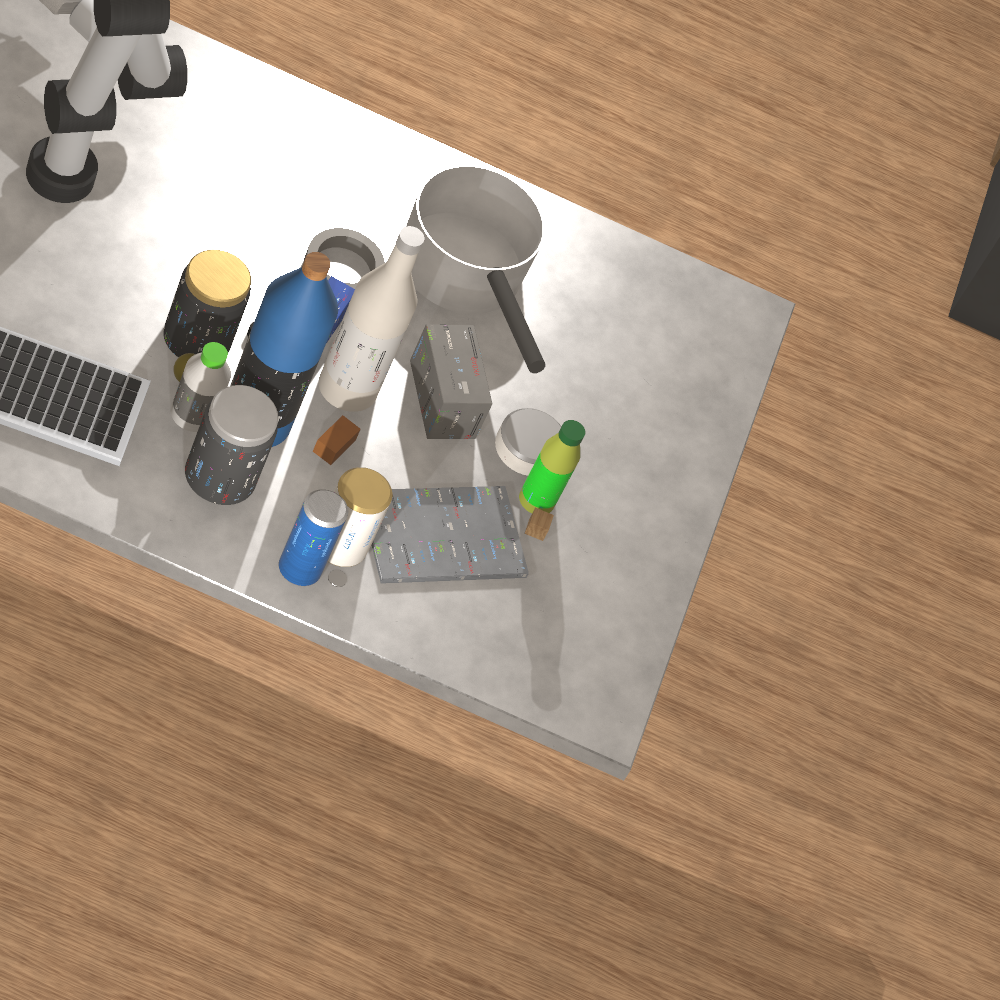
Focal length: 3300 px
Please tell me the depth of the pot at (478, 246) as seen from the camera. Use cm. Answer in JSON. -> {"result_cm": 427}
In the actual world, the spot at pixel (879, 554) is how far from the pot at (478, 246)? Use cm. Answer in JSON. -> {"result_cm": 105}
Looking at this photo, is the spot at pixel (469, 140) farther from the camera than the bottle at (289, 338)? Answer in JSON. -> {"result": true}
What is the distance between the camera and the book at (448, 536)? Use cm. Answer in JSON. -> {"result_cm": 399}
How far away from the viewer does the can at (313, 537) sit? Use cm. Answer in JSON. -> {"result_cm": 381}
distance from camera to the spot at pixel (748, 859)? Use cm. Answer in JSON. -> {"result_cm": 464}
